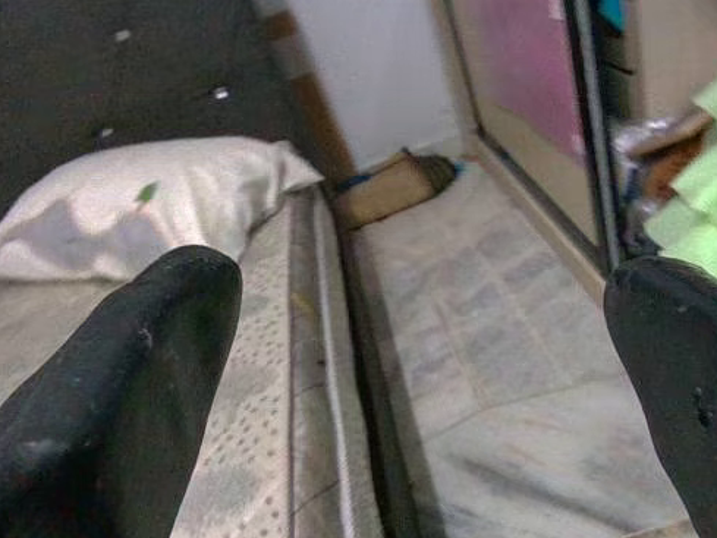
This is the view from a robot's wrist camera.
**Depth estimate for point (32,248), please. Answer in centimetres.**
Somewhere near 107.0 centimetres.

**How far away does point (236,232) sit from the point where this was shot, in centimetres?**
Around 92.1 centimetres.

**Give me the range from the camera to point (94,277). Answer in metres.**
It's about 1.011 metres away.

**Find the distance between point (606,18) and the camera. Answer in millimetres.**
899 millimetres, roughly.

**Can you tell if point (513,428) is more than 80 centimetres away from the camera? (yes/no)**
yes

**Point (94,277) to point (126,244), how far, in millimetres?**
Approximately 81 millimetres.

